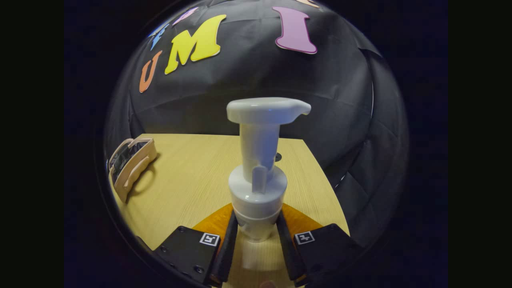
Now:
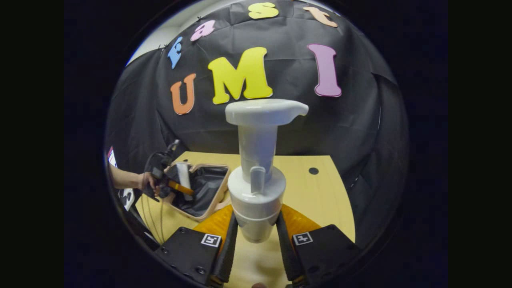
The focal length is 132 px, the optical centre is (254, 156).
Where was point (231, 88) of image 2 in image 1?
[181, 54]
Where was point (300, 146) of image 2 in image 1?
hidden
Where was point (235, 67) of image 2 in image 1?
[191, 35]
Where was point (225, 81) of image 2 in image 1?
[178, 49]
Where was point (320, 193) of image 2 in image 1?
hidden
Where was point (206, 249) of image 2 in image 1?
on the gripper
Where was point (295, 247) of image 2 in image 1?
on the gripper
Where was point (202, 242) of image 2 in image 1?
on the gripper
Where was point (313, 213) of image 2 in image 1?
hidden
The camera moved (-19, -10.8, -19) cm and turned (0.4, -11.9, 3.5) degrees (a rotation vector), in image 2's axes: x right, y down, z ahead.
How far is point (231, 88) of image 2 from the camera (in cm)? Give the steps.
Same point in image 1: (181, 54)
Lens distortion: too large to triangulate
Depth ≈ 65.8 cm
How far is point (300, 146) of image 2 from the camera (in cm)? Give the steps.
Same point in image 1: hidden, so can't triangulate
Depth ≈ 77.2 cm
